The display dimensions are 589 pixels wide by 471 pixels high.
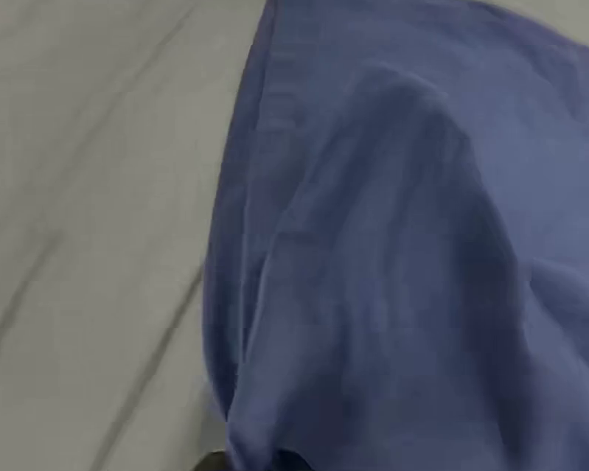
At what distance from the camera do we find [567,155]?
0.202 meters

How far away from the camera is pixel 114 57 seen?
7.26 inches

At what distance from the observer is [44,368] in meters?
0.118

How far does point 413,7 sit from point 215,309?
0.727ft

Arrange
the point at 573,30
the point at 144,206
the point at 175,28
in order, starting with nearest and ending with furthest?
the point at 144,206 → the point at 175,28 → the point at 573,30

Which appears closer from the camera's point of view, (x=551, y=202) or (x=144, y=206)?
(x=144, y=206)

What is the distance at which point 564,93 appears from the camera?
226 mm

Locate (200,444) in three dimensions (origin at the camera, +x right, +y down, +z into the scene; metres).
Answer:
(-0.029, 0.065, 0.118)

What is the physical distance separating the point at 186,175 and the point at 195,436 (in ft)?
0.316

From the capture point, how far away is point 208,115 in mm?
174

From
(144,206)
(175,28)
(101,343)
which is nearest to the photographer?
(101,343)

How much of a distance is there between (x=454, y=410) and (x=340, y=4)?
222 mm

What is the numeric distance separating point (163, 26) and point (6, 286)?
15.2 cm

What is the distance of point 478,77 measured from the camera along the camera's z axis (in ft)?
0.698

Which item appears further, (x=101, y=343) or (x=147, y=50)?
(x=147, y=50)

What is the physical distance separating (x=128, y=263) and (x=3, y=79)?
0.133 m

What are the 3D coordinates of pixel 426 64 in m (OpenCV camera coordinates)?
(0.071, -0.092, 0.208)

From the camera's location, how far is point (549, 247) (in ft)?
0.581

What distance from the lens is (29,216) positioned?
5.54 inches

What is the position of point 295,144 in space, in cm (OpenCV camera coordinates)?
(0.1, -3.8, 17.1)

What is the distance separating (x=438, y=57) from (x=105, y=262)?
198 mm

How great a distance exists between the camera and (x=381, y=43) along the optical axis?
0.693 ft

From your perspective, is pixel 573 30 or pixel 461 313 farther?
pixel 573 30
